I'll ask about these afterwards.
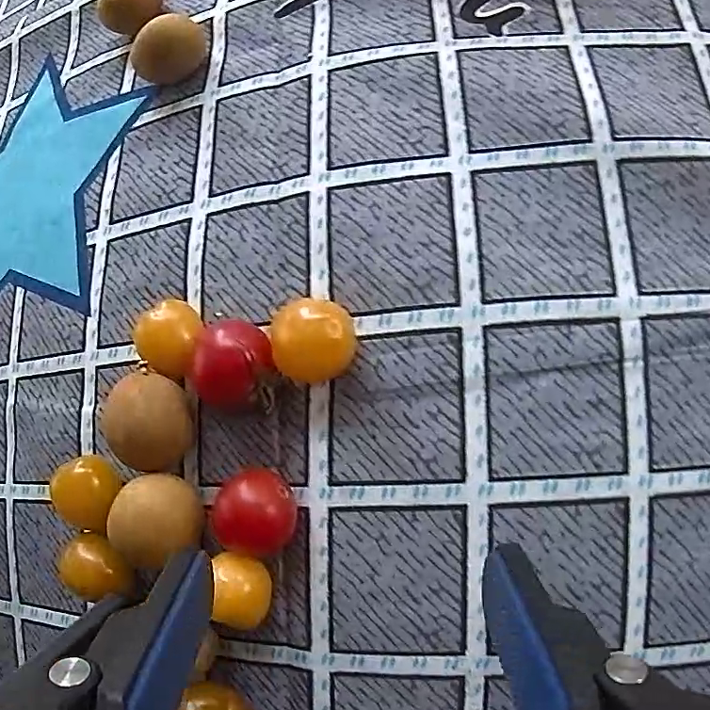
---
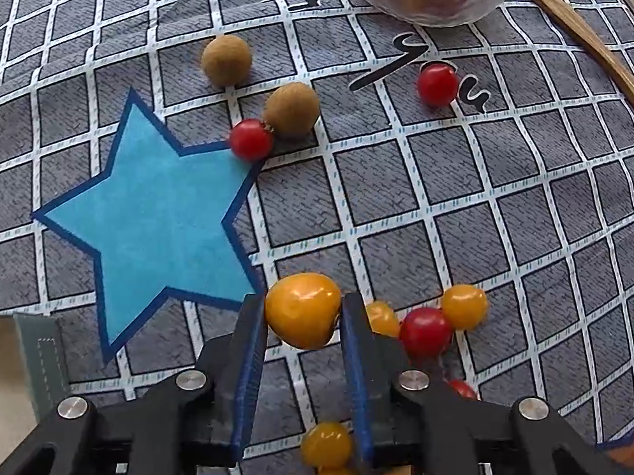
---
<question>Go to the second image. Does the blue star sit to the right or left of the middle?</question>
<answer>left</answer>
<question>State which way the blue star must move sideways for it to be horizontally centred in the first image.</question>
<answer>right</answer>
